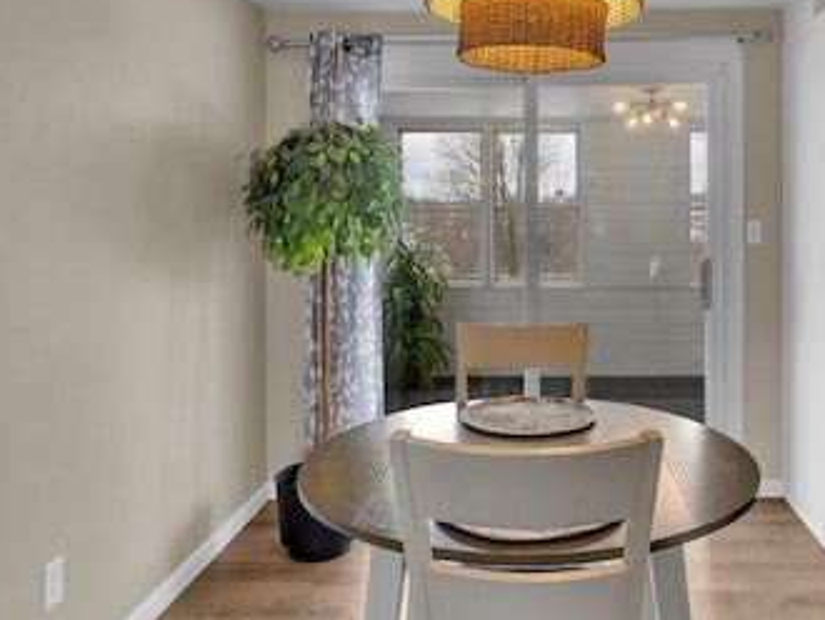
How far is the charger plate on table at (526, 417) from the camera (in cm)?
209.4
